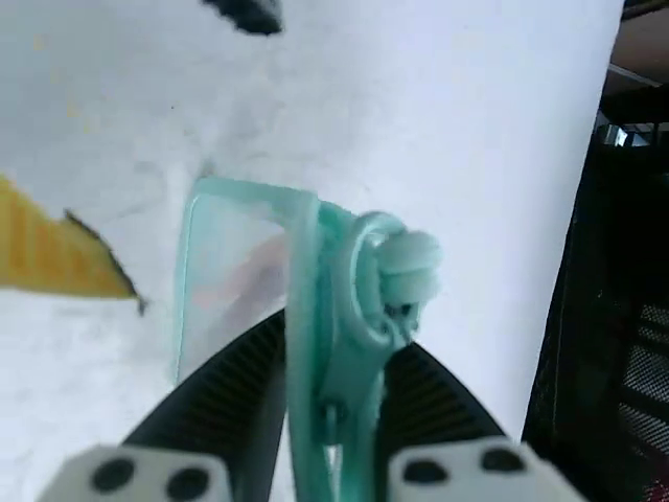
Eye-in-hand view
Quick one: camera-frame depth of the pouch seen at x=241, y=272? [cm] Roughly 24.4cm from the viewpoint.
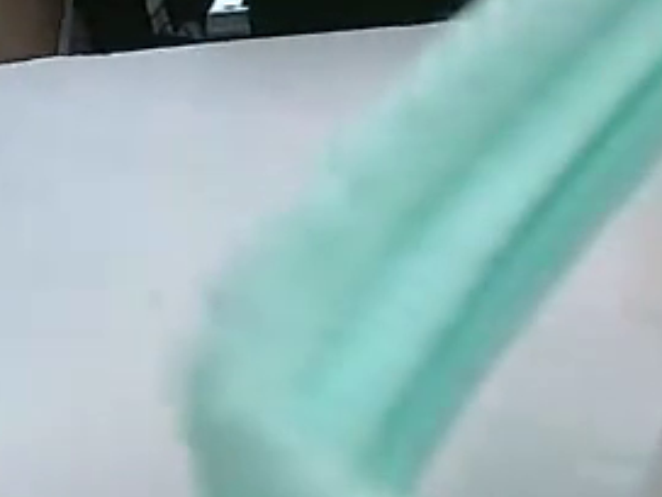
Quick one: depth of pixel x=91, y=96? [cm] Roughly 48.6cm from the viewpoint.
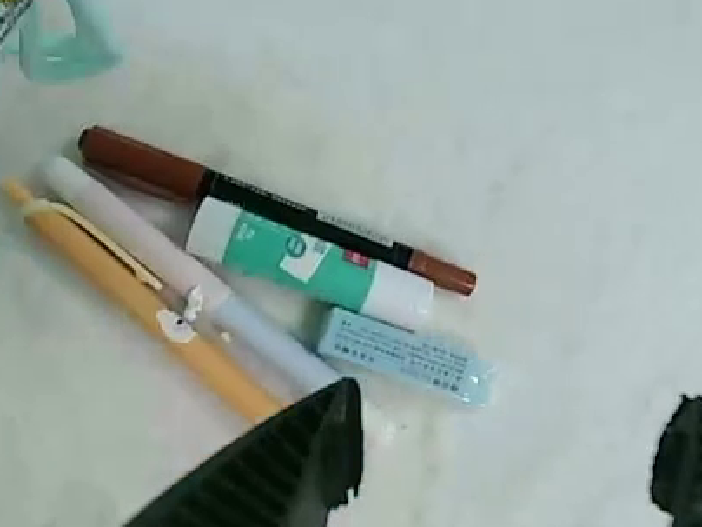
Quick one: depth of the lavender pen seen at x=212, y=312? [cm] Roughly 25.4cm from the viewpoint.
